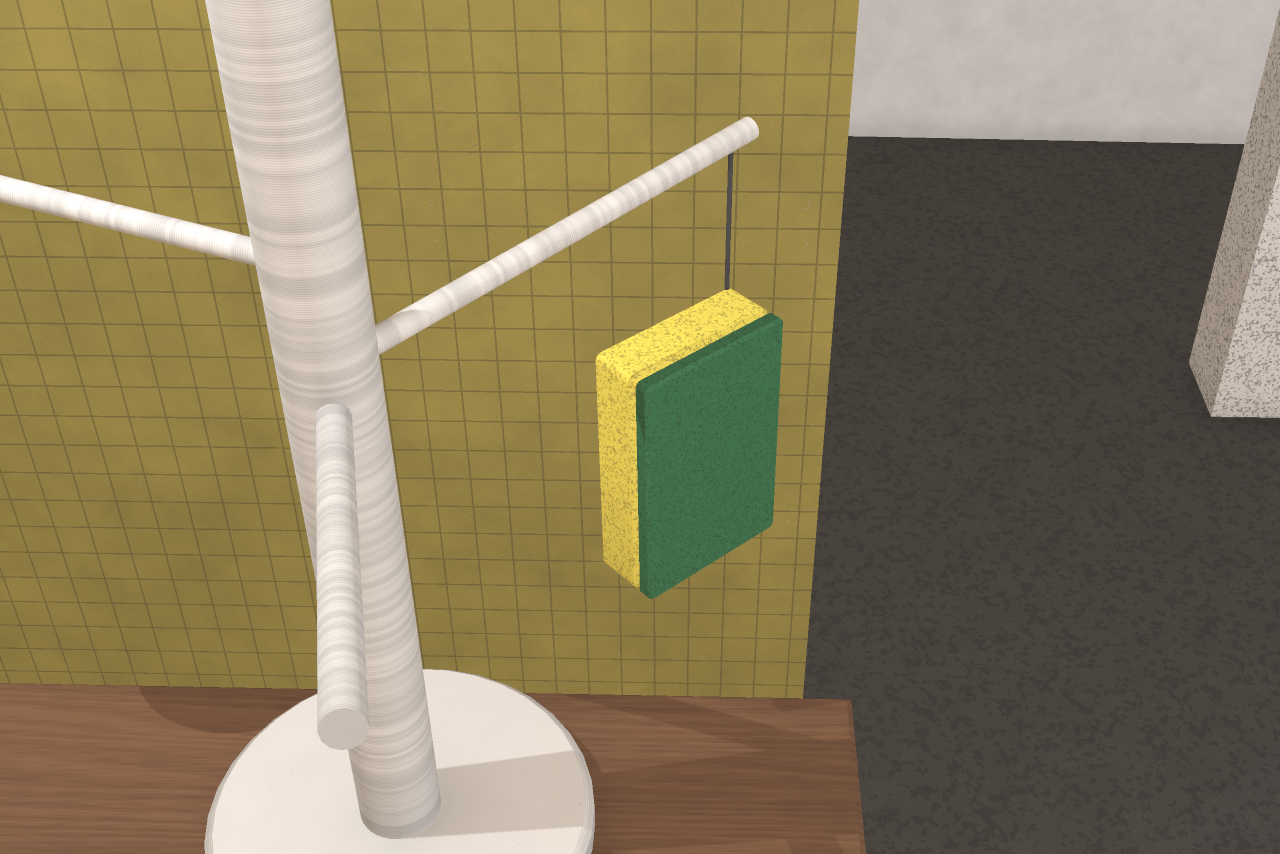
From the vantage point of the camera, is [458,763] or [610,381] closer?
[610,381]

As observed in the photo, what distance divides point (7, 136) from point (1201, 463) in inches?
63.59

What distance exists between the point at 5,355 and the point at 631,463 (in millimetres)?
457

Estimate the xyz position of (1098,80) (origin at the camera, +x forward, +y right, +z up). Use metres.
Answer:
(2.580, 0.756, 0.571)

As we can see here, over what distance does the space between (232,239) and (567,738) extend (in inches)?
8.94

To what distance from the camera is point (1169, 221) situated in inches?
96.10

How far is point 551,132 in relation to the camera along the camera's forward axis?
715mm

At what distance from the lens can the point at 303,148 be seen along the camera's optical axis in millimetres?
351

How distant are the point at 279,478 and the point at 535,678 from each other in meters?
0.203

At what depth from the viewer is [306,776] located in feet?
1.718

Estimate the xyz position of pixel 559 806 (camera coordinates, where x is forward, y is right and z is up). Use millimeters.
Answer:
(513, -26, -124)

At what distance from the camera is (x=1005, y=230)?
7.955 feet

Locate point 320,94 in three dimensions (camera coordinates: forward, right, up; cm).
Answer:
(34.7, -7.1, 7.4)

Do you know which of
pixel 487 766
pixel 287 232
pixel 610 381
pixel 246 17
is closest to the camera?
pixel 246 17

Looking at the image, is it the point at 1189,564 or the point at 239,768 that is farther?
the point at 1189,564

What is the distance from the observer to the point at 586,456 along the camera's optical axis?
83.3 centimetres

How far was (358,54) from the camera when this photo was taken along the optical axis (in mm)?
694

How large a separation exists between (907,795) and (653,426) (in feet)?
3.921

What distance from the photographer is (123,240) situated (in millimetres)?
758

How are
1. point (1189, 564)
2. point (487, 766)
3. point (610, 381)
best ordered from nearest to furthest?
point (610, 381) < point (487, 766) < point (1189, 564)

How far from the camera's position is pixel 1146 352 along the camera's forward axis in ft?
7.112

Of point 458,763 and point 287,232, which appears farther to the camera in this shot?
point 458,763

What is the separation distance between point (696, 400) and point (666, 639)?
45.9cm
